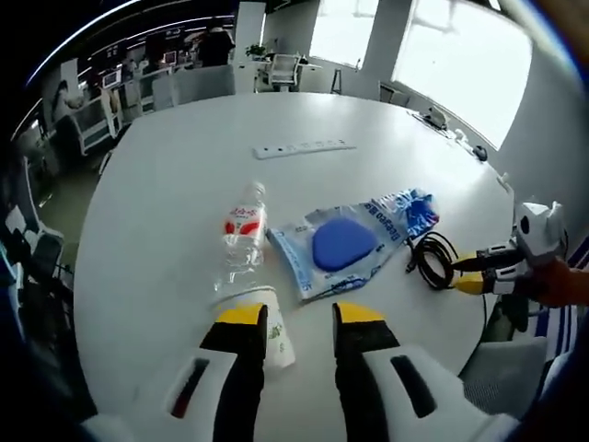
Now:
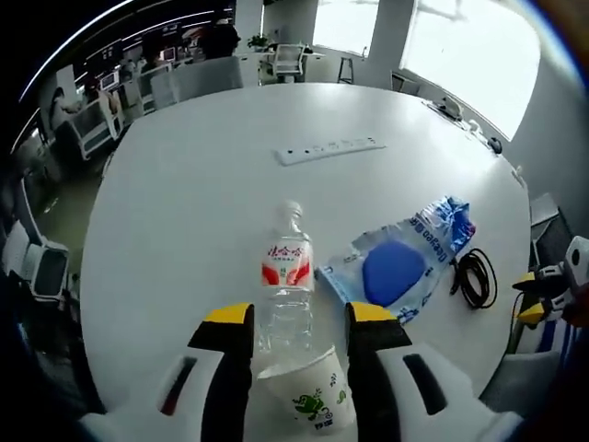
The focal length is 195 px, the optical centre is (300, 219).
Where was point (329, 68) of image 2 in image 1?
[323, 79]
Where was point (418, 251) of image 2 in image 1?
[369, 229]
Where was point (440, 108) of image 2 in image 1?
[425, 117]
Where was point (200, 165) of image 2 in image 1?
[190, 157]
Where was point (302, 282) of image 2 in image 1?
[252, 233]
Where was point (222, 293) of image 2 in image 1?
[195, 250]
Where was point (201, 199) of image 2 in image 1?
[188, 182]
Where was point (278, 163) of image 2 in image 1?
[254, 157]
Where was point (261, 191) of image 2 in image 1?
[237, 178]
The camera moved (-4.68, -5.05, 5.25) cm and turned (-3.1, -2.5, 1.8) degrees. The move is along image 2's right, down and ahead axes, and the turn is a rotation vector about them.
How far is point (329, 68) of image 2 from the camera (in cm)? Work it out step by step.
In image 1: (323, 79)
Lens distortion: too large to triangulate
Estimated depth ≈ 257.0 cm
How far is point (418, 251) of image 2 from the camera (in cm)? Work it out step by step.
In image 1: (369, 229)
Lens distortion: too large to triangulate
Estimated depth ≈ 24.8 cm
